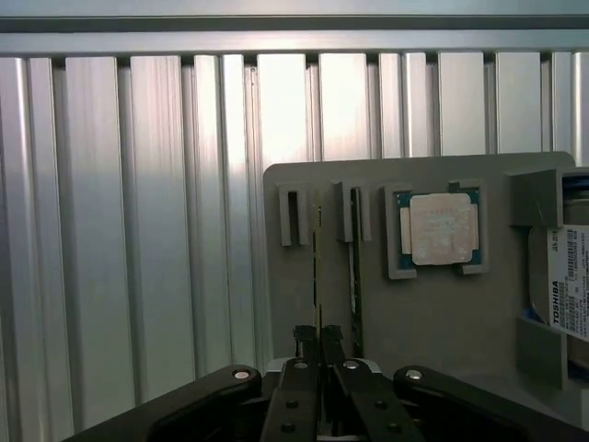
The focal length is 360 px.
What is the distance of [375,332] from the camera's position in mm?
231

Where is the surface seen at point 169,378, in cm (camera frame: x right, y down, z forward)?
(-8.0, 9.8, 23.2)

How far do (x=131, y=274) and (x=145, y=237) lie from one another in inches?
1.02

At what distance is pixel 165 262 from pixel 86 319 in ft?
0.20

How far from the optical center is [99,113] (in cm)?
22.6

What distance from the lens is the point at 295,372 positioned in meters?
0.10

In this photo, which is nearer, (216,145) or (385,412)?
(385,412)

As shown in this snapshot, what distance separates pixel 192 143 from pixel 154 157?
2.6 centimetres

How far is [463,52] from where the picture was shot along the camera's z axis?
23.9 cm

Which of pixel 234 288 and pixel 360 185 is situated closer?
pixel 360 185

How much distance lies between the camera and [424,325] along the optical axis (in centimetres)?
23.3

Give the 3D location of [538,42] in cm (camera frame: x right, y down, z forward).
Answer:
(16.6, -12.3, 24.2)

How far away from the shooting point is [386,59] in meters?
0.24

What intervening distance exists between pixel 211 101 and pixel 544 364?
0.853 feet

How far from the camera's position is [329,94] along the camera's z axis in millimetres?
235

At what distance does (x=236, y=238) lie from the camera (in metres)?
0.23

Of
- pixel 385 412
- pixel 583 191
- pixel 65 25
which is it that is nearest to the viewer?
pixel 385 412

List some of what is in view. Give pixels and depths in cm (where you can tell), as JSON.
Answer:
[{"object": "hard drive", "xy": [571, 286], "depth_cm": 19.7}, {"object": "tray", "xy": [442, 323], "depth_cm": 23.4}, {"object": "ram", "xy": [317, 267]}, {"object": "square silver processor", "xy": [442, 228], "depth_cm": 21.9}]
